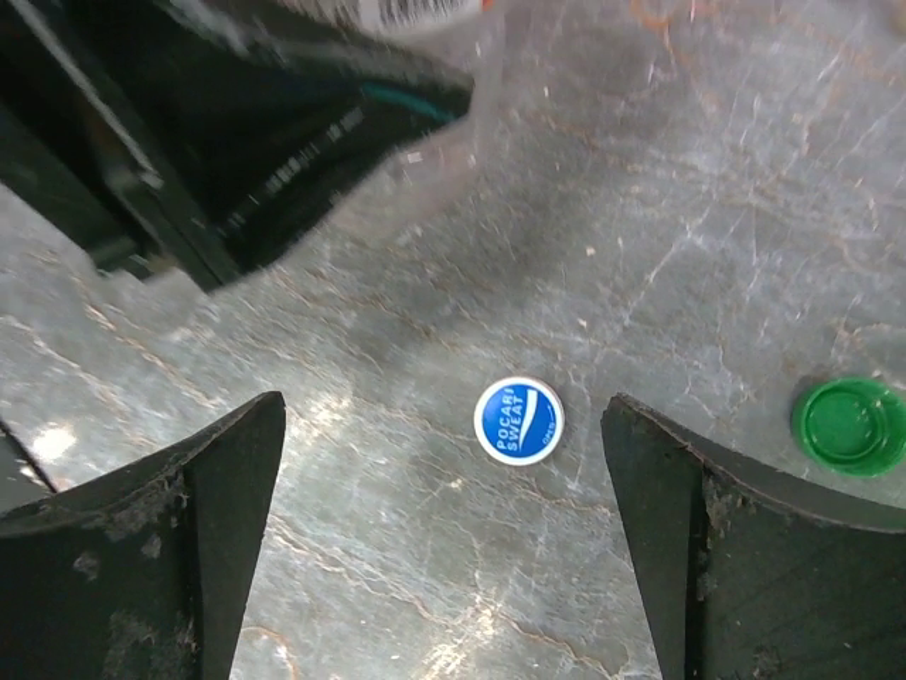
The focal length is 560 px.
Question: Turn the picture a quarter turn counterclockwise: would the blue-and-white cap located at (517,411) be above or below the green cap located at (847,418)?
Answer: below

Question: If the picture were mirrored vertically, on which side of the green cap located at (847,418) would the blue-and-white cap located at (517,411) show up, right or left?
Answer: left

